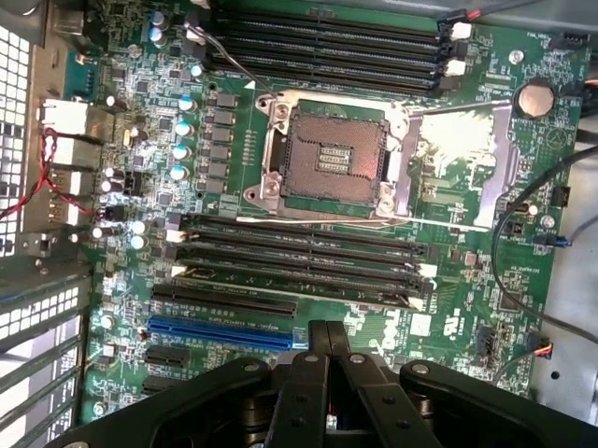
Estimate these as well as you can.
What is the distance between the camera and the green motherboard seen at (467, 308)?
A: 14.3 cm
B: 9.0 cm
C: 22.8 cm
C: 22.8 cm

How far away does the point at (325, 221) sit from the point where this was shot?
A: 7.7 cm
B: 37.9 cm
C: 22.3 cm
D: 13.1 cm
C: 22.3 cm

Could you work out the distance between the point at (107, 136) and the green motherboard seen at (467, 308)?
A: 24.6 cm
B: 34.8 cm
A: 24.6 cm

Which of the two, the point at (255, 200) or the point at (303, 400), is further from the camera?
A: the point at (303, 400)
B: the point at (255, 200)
B: the point at (255, 200)

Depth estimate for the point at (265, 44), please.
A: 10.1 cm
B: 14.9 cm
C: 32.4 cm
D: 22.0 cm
D: 22.0 cm

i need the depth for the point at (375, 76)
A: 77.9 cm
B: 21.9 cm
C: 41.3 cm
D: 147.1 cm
B: 21.9 cm

